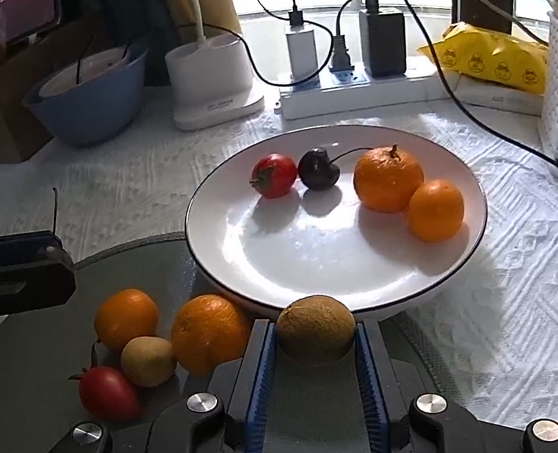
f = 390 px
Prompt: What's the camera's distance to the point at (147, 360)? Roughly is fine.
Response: Maybe 17 centimetres.

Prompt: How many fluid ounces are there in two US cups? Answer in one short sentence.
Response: Two US cups hold 16 US fluid ounces.

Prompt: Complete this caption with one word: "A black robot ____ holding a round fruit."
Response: Gripper

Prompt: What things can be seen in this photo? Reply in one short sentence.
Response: There is a white bowl, several orange fruits, small red items, a dark round mat, a power strip, a yellow packet, a blue bowl and a black gripper.

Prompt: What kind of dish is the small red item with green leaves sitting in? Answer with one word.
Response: Bowl

